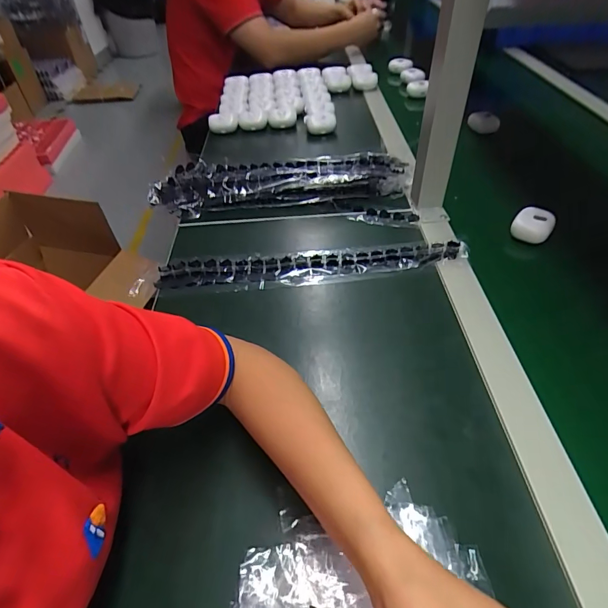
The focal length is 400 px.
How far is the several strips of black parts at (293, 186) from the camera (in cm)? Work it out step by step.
Edges: (147, 198), (407, 166)
Physical span: about 40.9 cm
Span in the image = sqrt((407 - 147)^2 + (198 - 166)^2) = 262 px
Distance from the camera = focal length * physical span / span in the image = 400 * 40.9 / 262 = 62.4 cm
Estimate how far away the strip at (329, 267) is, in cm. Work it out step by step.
Edges: (157, 279), (467, 257)
Physical span: about 39.5 cm
Span in the image = sqrt((467 - 157)^2 + (279 - 257)^2) = 311 px
Distance from the camera = focal length * physical span / span in the image = 400 * 39.5 / 311 = 50.8 cm
